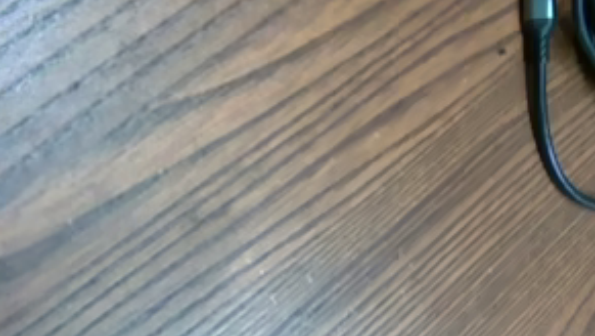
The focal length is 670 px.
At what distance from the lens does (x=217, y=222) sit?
0.19 metres

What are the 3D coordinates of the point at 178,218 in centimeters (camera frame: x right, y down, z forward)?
(-3.0, 1.3, 18.1)

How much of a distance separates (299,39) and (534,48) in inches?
3.80

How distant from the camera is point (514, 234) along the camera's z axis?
24.7 cm

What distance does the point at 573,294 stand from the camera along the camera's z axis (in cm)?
27.1

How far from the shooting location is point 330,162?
202mm

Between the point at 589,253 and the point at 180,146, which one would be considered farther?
the point at 589,253

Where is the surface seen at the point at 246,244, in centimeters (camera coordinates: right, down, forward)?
(-1.4, 2.2, 19.1)

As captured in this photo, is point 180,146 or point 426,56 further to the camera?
point 426,56

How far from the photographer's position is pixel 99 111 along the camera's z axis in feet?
0.55

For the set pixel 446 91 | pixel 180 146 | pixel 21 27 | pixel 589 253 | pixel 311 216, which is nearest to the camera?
pixel 21 27

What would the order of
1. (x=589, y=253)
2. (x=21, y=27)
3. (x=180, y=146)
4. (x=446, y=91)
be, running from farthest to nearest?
(x=589, y=253) → (x=446, y=91) → (x=180, y=146) → (x=21, y=27)

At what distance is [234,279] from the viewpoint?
0.19m

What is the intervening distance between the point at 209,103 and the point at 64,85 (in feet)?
0.12

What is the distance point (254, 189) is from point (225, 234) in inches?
0.58

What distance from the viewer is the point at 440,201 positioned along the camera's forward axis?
0.23 metres

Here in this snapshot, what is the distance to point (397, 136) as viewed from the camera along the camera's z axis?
0.700 ft

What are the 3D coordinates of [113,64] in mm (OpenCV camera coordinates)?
(-43, -24, 169)

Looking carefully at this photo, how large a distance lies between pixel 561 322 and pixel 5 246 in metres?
0.21

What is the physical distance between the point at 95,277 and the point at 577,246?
0.20 m

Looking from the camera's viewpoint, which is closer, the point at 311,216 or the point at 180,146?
the point at 180,146

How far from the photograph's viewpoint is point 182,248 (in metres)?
0.18

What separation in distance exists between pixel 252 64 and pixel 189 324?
73 millimetres
